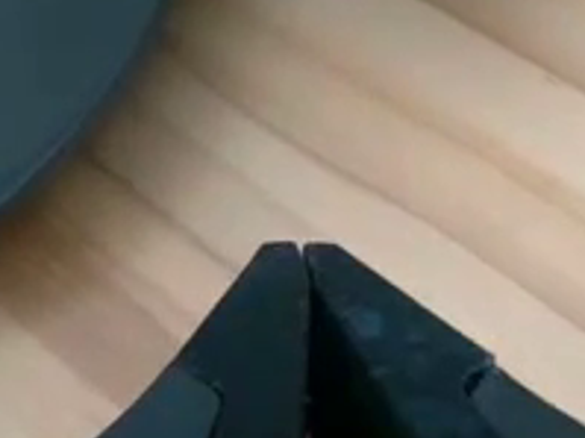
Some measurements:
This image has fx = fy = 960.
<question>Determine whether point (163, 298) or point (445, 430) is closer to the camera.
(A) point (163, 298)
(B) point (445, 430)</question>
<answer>(B)</answer>
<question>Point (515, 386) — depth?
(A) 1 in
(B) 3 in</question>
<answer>(B)</answer>
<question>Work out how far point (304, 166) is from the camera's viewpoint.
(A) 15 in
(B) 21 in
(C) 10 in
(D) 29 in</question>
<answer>(C)</answer>
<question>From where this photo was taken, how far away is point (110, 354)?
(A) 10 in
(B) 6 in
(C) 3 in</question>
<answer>(A)</answer>
